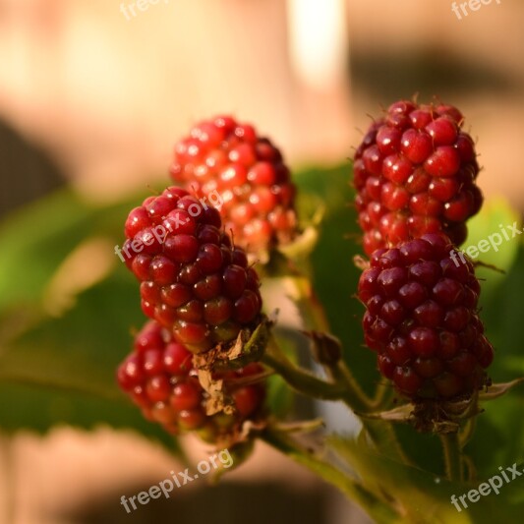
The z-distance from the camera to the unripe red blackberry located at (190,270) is six inches.
